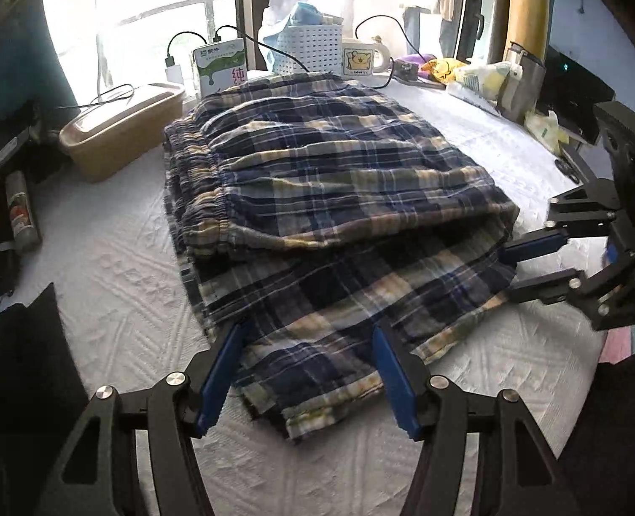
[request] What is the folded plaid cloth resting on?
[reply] A white textured table covering.
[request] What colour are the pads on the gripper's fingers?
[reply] The pads on the gripper's fingers are blue.
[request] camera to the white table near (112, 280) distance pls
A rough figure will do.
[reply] About 14 cm from the camera.
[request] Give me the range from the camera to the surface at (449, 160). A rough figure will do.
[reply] It's about 18 cm away.
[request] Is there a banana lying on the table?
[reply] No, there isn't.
